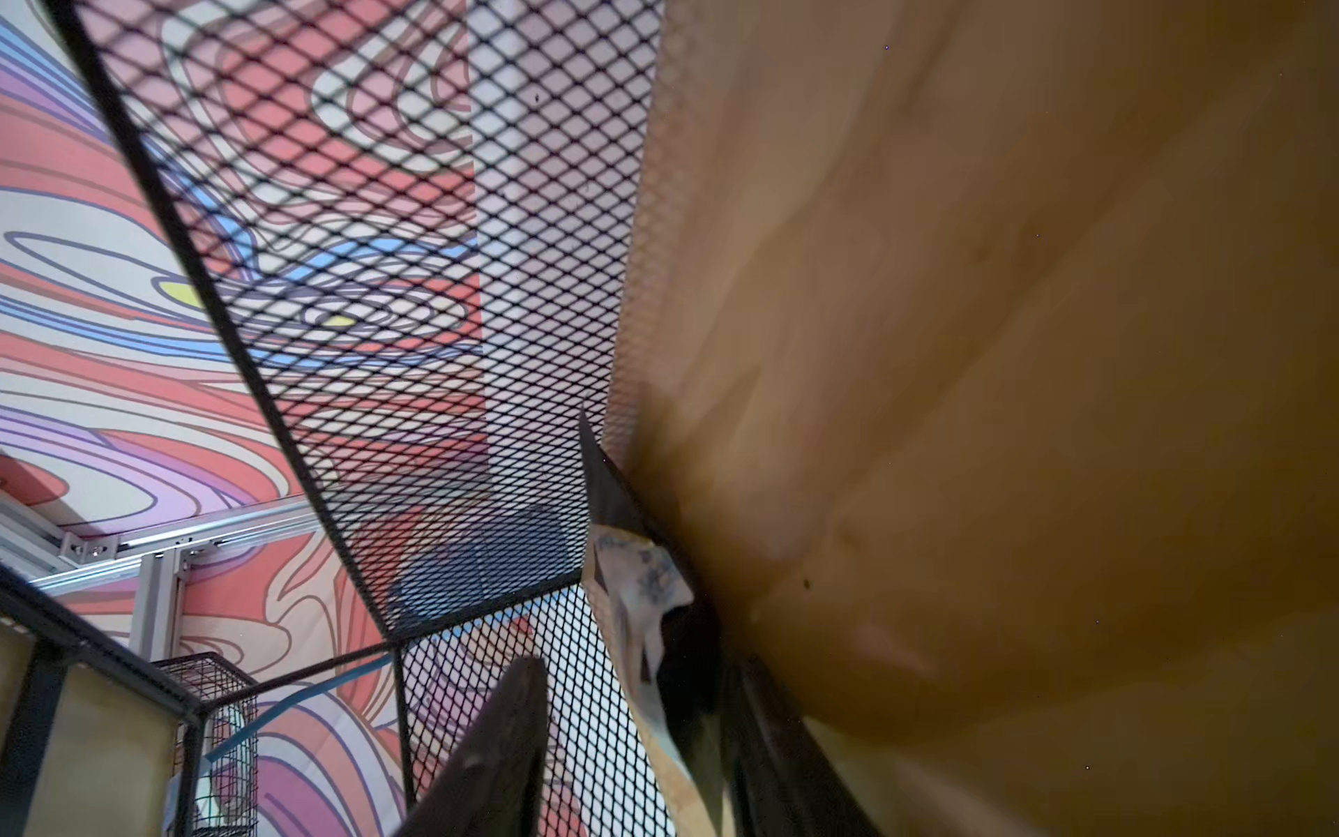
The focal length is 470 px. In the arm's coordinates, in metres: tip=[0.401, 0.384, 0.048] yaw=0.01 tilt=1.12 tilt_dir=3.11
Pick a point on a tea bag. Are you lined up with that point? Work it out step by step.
Tea bag: at (637, 601)
Going straight down, the gripper lands at: (653, 686)
Gap right in the image ≈ -0.009 m
Gap up in the image ≈ 0.014 m
Image right, in the arm's axes = (cos(yaw), sin(yaw)) = (cos(0.01), sin(0.01)) = (1.000, 0.010)
Image up, in the arm's axes = (-sin(yaw), cos(yaw)) = (-0.010, 1.000)
Move = gap right × image right + gap up × image up = -0.009 × (1.000, 0.010) + 0.014 × (-0.010, 1.000) = (-0.009, 0.014) m
Goal = tip + move = (0.401, 0.384) + (-0.009, 0.014) = (0.392, 0.398) m
Distance to move = √((-0.009)² + 0.014²) = 0.017 m
Lined up (within 0.02 m)? 0.017 < 0.02, so yes
